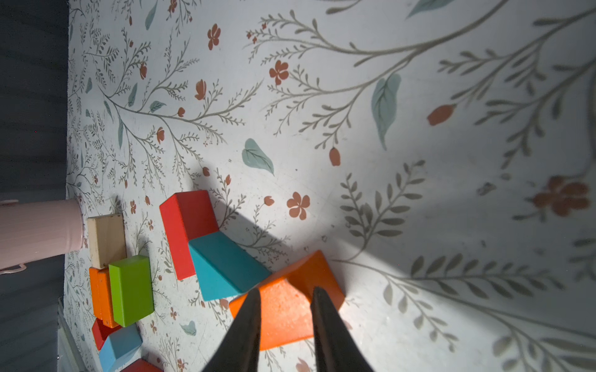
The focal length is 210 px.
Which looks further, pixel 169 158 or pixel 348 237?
pixel 169 158

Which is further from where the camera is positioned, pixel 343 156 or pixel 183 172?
pixel 183 172

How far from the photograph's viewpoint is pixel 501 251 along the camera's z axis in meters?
0.083

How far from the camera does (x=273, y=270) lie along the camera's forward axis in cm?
14.5

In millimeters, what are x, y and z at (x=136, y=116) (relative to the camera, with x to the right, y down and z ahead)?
(-175, -71, 242)

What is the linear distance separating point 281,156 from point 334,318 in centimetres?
9.0

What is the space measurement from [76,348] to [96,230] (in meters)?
0.383

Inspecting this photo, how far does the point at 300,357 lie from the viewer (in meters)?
0.137

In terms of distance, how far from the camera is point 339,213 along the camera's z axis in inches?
4.64

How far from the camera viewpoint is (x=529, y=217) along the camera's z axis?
0.078 meters

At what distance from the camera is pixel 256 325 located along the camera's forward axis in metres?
0.082

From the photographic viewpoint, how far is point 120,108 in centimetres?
26.3

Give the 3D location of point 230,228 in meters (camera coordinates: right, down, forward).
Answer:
(-0.046, 0.034, 0.166)

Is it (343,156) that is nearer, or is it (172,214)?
(343,156)

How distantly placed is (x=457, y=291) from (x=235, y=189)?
0.460 feet

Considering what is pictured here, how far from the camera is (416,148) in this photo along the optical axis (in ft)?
0.317

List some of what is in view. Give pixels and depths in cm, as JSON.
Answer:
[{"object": "orange brick", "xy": [283, 321], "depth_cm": 10.6}]

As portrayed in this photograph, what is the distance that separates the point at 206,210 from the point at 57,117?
1.527ft
